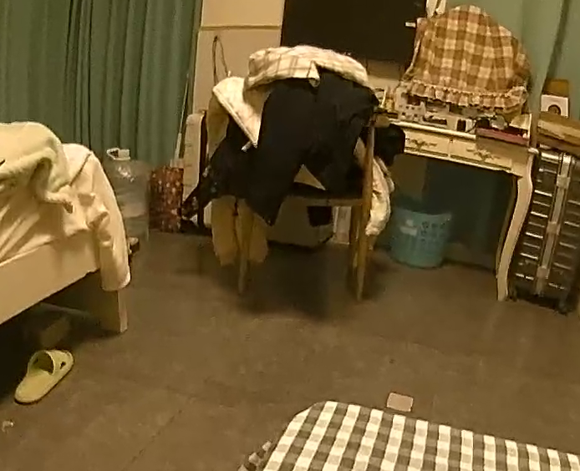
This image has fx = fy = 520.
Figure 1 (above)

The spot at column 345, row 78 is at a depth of 1.67 m.
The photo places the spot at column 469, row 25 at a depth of 2.39 m.
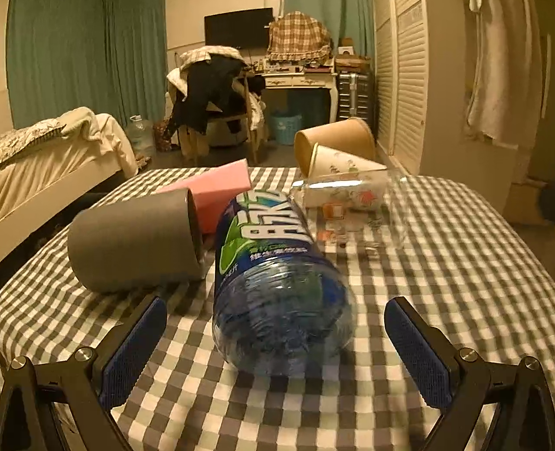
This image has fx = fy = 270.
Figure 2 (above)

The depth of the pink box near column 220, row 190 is 0.23 m.
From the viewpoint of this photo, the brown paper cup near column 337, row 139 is 0.32 m away.
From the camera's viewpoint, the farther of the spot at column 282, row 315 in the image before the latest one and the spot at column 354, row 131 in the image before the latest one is the spot at column 282, row 315 in the image before the latest one.
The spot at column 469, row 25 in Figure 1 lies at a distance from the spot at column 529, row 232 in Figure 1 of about 1.11 m.
